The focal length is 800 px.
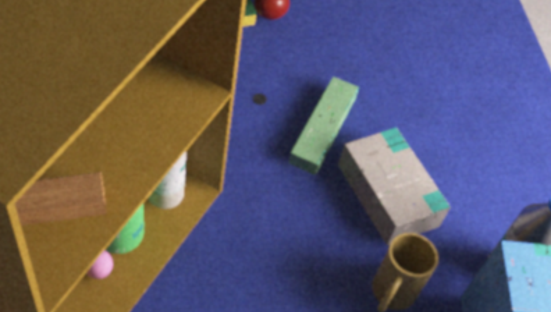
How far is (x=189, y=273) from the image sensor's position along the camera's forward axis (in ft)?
3.98

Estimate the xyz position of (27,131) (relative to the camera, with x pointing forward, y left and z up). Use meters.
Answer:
(0.699, 0.223, 0.021)

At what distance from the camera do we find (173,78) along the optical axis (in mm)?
1078

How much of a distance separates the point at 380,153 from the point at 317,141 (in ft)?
0.34

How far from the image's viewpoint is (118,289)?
1.18 m

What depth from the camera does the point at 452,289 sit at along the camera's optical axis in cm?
125.6

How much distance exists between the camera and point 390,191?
1.26 m

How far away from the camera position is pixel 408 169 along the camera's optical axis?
1292 millimetres

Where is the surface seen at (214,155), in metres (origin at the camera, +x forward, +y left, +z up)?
(1.215, 0.092, 0.001)

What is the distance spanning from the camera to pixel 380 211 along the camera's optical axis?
4.144 ft

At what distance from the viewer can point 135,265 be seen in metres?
1.20

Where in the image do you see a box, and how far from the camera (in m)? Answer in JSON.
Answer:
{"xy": [393, 185], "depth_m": 1.271}
